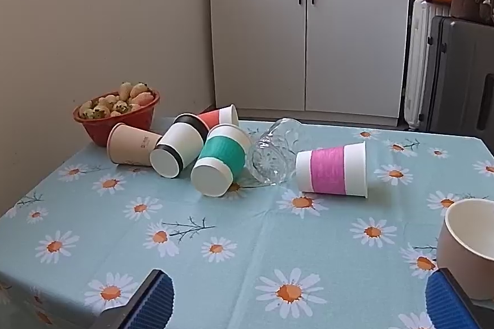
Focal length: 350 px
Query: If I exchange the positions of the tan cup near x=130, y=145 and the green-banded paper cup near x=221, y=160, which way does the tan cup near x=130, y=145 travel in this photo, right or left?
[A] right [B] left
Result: [A] right
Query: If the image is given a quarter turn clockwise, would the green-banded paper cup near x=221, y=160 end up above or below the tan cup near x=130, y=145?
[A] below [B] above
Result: [A] below
